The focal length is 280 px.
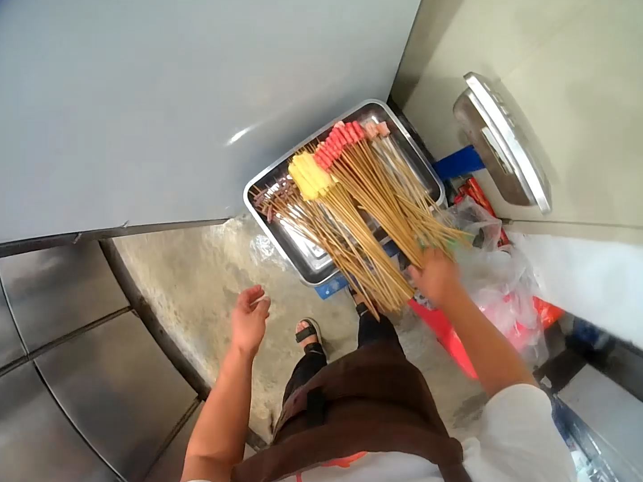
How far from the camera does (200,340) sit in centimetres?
125.0

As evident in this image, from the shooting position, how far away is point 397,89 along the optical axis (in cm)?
90.9

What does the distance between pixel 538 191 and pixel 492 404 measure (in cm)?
30.6

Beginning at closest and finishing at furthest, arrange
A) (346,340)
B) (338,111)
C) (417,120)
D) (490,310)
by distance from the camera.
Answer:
(338,111) < (490,310) < (417,120) < (346,340)

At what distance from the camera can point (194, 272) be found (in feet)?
4.13

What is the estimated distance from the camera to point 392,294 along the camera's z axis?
0.57 m

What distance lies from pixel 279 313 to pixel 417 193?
36.56 inches

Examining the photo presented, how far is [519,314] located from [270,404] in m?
1.25

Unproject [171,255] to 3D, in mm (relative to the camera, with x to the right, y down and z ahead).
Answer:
(-759, 68, 1250)

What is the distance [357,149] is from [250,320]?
368mm

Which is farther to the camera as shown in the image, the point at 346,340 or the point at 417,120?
the point at 346,340

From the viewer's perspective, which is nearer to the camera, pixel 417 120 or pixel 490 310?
pixel 490 310

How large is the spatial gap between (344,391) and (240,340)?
0.21 meters

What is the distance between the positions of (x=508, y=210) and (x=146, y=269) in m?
1.63

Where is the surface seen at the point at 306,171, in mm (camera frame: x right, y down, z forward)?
(-32, -144, 560)

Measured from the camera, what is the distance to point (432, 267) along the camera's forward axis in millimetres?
484

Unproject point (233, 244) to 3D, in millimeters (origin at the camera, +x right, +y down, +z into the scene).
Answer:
(-401, 14, 1219)

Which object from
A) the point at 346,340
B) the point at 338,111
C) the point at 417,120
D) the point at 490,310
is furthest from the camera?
the point at 346,340

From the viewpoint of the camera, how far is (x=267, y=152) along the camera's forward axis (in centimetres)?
73.3

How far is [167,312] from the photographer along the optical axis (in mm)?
1253

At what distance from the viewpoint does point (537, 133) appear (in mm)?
407

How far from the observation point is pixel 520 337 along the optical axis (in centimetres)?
70.0
